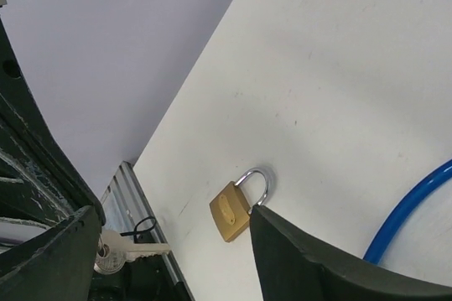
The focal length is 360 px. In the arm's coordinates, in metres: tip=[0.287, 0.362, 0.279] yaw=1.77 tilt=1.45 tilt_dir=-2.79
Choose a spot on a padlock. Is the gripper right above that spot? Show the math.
Padlock: at (231, 208)
Going straight down, the gripper lands at: (428, 286)
Offset right in the picture ≈ -0.194 m
Offset up in the picture ≈ 0.127 m
Picture right, in the arm's axes = (cos(yaw), sin(yaw)) = (cos(1.77), sin(1.77)) = (-0.198, 0.980)
Picture up, in the arm's axes = (-sin(yaw), cos(yaw)) = (-0.980, -0.198)
Move = offset right × picture right + offset up × picture up = -0.194 × (-0.198, 0.980) + 0.127 × (-0.980, -0.198) = (-0.086, -0.215) m
Goal = tip + move = (0.287, 0.362) + (-0.086, -0.215) = (0.201, 0.147) m
Length of the move = √((-0.086)² + (-0.215)²) = 0.232 m
Lined up (within 0.02 m)? 0.232 ≥ 0.02, so no
